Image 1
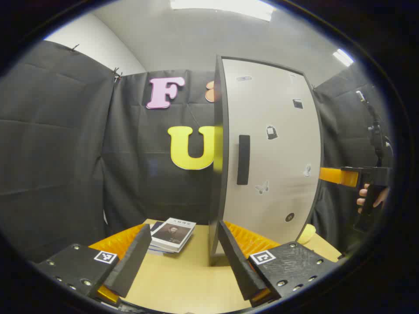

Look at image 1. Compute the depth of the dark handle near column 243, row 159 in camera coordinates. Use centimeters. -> 38.3
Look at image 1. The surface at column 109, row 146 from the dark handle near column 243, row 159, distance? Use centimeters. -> 92.4
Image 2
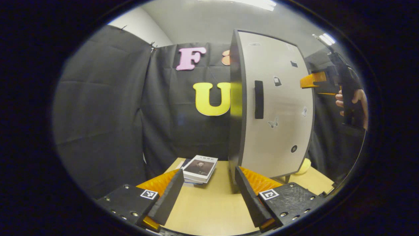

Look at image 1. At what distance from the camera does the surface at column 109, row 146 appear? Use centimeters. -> 81.2
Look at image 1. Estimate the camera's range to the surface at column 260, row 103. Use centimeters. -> 39.8
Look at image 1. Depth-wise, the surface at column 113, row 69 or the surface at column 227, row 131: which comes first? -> surface at column 227, row 131
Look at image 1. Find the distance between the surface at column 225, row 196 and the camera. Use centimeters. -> 40.0
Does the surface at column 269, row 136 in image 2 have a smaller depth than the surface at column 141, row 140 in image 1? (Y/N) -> Y.
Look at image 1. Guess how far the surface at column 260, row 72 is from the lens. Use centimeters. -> 40.1
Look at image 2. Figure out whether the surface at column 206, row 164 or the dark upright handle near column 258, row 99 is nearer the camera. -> dark upright handle near column 258, row 99
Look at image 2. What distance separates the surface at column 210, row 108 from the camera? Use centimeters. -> 86.9
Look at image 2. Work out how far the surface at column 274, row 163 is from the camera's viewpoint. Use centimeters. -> 37.3
